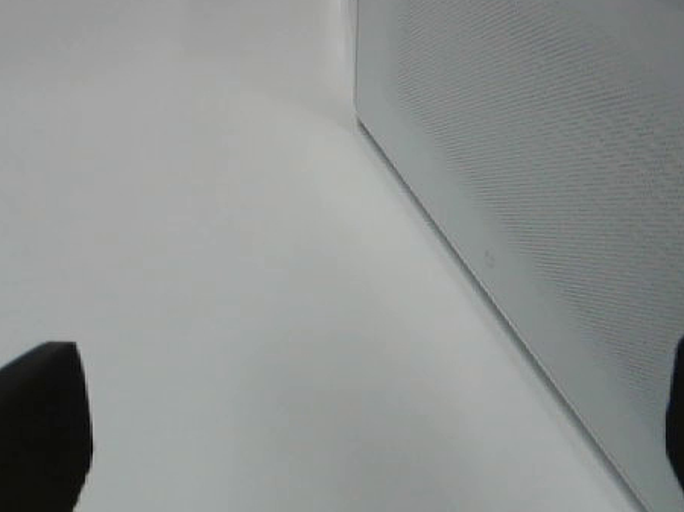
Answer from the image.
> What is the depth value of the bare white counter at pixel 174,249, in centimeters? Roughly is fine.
The camera sees the bare white counter at pixel 174,249 at a depth of 44 centimeters.
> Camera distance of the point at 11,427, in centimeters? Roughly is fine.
In camera coordinates, the point at 11,427 has a depth of 10 centimeters.
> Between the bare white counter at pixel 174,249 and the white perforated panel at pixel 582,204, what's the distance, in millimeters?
Measured in 3D, the distance from the bare white counter at pixel 174,249 to the white perforated panel at pixel 582,204 is 244 millimeters.
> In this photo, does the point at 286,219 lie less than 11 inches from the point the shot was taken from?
no
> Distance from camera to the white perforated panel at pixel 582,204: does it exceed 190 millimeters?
yes
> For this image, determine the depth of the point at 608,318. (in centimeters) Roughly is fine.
In camera coordinates, the point at 608,318 has a depth of 31 centimeters.
